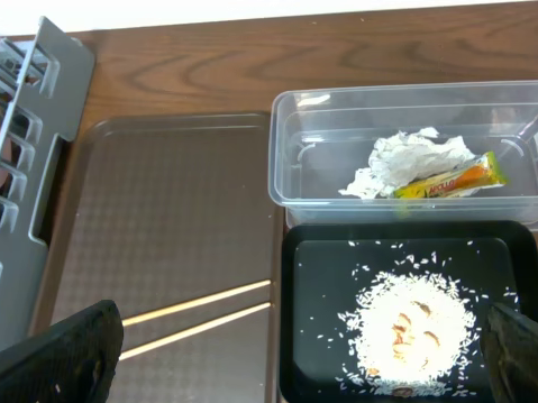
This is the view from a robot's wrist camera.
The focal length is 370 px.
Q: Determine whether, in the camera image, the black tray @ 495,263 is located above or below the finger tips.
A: The black tray @ 495,263 appears above the finger tips in the camera image.
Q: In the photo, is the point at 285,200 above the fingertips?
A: Yes.
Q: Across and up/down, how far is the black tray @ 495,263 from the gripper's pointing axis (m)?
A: The gripper should go 0.223 meters right and 0.163 meters down.
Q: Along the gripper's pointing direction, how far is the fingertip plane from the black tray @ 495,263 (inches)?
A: That'd be 10.7 inches.
